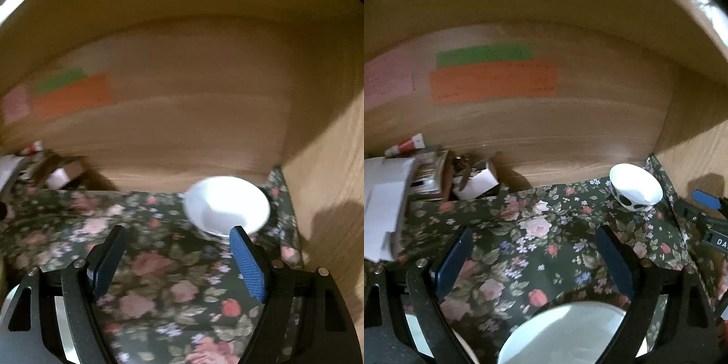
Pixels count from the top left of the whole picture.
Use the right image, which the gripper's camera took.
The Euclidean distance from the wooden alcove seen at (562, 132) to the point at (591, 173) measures 15 centimetres.
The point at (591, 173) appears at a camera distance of 42 centimetres.
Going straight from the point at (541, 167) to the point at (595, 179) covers 15 centimetres.
